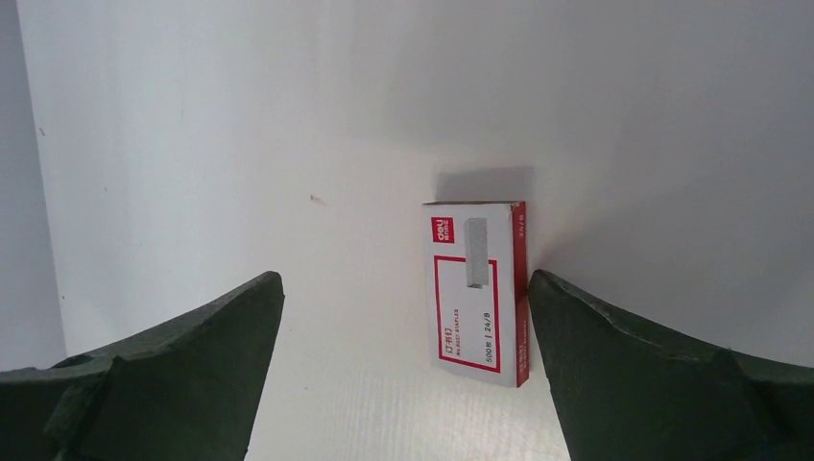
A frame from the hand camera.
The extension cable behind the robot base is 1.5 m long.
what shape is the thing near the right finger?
It's a flat rectangular box.
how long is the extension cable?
The extension cable is 1.5 m long.
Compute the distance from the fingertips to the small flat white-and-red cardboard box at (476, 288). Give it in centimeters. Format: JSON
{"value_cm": 2.7}
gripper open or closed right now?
Open, fingers spread apart.
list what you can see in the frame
A small white and red deli staples box on a white surface, plus two dark gripper fingers.
